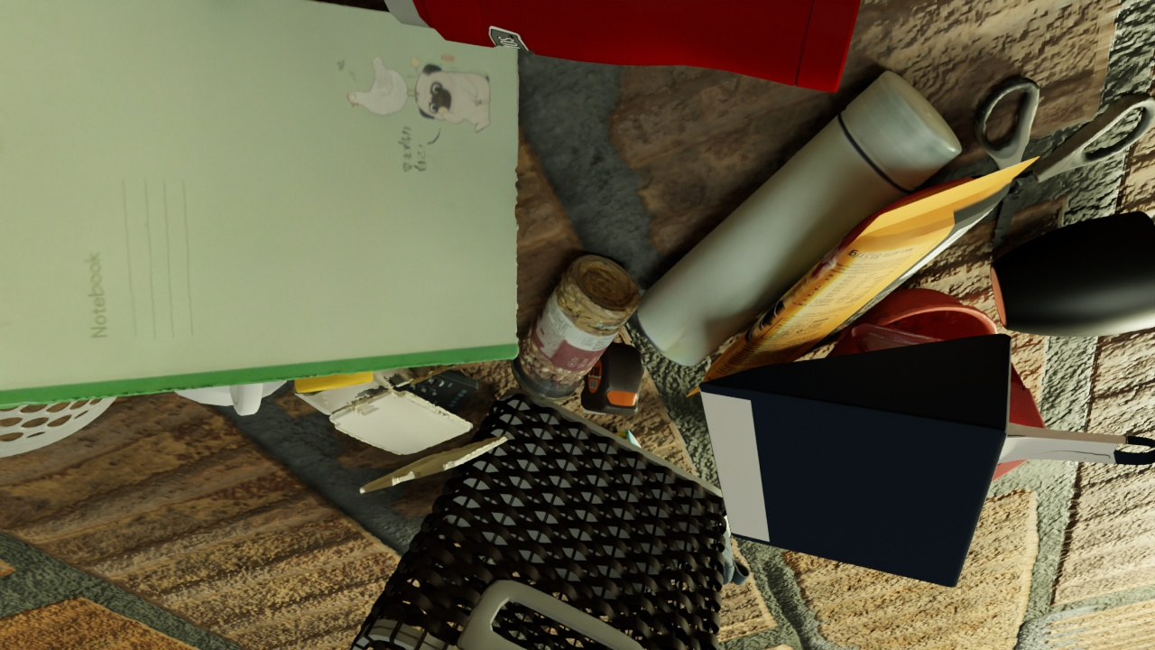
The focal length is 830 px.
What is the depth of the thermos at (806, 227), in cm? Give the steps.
Opposite edges: (647, 336), (931, 104)
Physical size across the line of sight ≈ 24.1 cm
Size in the image = √((931 - 647)² + (336 - 104)²) = 367 px
Depth = focal length × physical size / size in the image = 830 × 24.1 / 367 = 54.5 cm
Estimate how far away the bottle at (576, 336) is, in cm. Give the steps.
Opposite edges: (618, 264), (527, 391)
Physical size across the line of sight ≈ 11.4 cm
Size in the image = √((618 - 527)² + (391 - 264)²) = 156 px
Depth = focal length × physical size / size in the image = 830 × 11.4 / 156 = 60.7 cm
